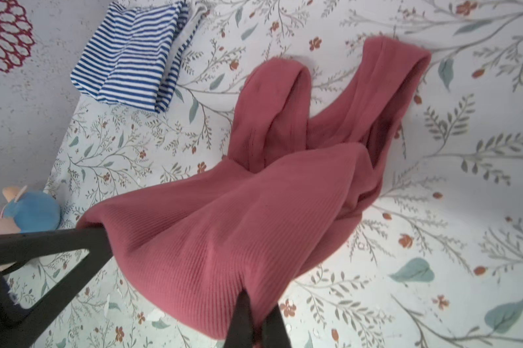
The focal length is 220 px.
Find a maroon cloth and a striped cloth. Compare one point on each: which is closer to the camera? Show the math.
Maroon cloth: at (175, 244), depth ≈ 11.4 cm
Striped cloth: at (129, 63), depth ≈ 37.7 cm
Compare the depths: 11.4 < 37.7
Answer: maroon cloth
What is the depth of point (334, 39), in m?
0.272
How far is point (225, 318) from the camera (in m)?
0.087
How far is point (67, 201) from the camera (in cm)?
43.8
